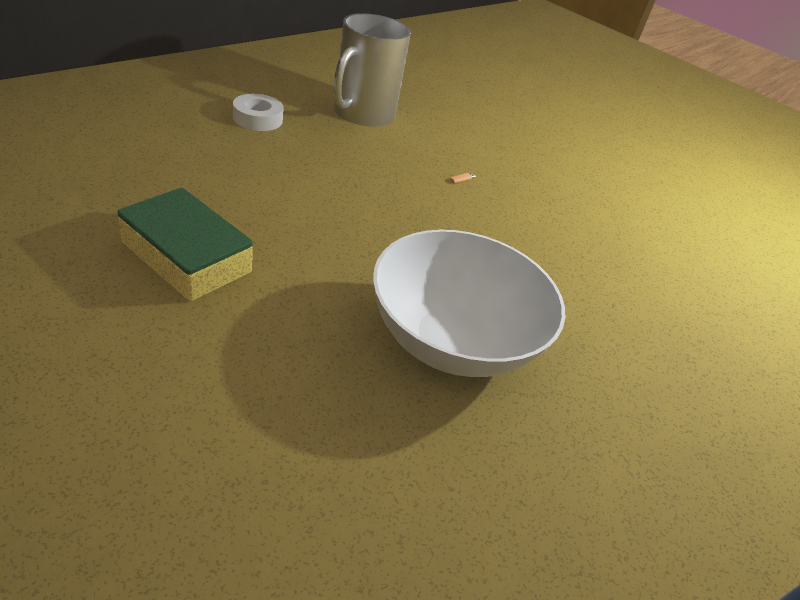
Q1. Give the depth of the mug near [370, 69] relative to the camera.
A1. ~774 mm

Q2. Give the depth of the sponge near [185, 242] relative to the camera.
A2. ~531 mm

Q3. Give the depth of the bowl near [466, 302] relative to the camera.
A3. ~584 mm

